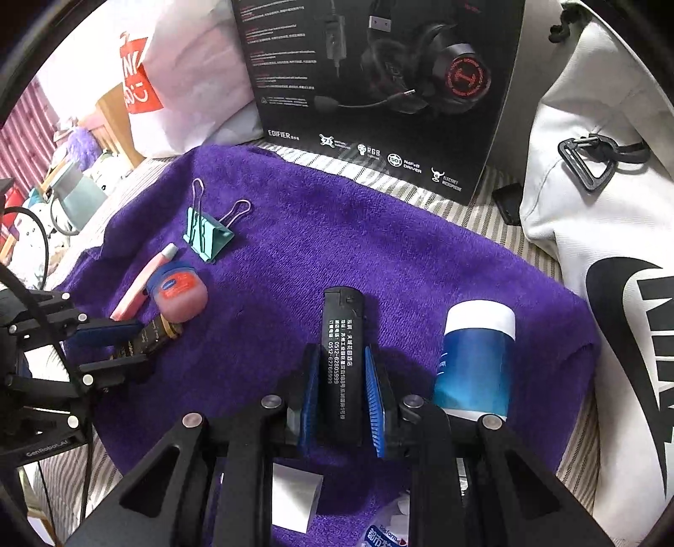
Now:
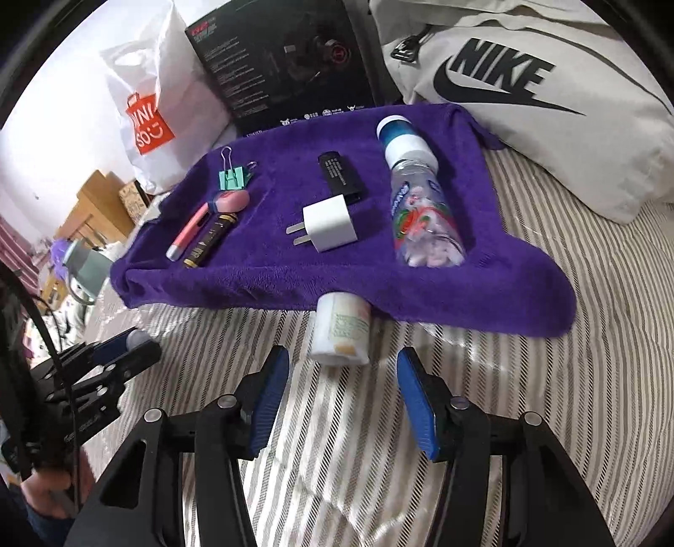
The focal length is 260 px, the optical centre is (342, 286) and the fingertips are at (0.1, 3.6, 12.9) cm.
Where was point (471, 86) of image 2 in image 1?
[635, 342]
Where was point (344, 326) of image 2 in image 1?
out of view
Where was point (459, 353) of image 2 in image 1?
out of view
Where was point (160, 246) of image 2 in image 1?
[103, 290]
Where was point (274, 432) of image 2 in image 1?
out of view
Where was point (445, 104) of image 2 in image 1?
[584, 317]
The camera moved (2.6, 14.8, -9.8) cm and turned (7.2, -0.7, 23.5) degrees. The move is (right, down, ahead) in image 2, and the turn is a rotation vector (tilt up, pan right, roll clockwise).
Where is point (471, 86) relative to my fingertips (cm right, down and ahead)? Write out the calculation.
Same point in image 1: (635, 342)
Lens distortion: too large to triangulate
Depth ~ 15.1 cm
Right of the camera ~ 11.0 cm
Down from the camera ~ -17.1 cm
Offset = (right, down, depth) - fingertips = (11.0, -17.1, 15.1) - (0.1, 3.6, 12.9) = (10.9, -20.7, 2.2) cm
Is that point where the fingertips would close? no
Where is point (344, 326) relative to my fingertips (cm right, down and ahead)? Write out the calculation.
Same point in image 1: out of view, so can't triangulate
Depth ~ 11.8 cm
Right of the camera = (x - centre x) * depth / focal length = (344 - 342) * 11.8 / 260 = 0.1 cm
Down from the camera = (y - centre y) * depth / focal length = (326 - 286) * 11.8 / 260 = 1.8 cm
Offset = (right, down, depth) - fingertips = (0.1, 1.8, 11.8) - (0.1, 3.6, 12.9) = (0.0, -1.8, -1.1) cm
Is that point where the fingertips would close? no
